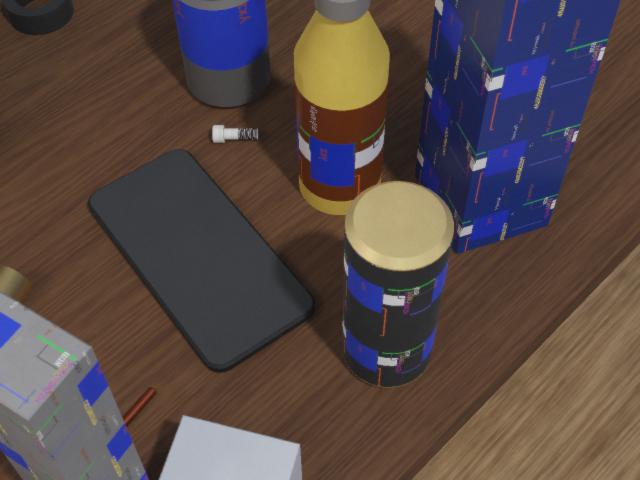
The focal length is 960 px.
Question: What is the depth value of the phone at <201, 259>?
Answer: ~60.3 cm

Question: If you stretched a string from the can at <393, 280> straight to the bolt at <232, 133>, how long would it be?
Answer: ~24.0 cm

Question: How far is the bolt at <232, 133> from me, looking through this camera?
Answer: ~66.0 cm

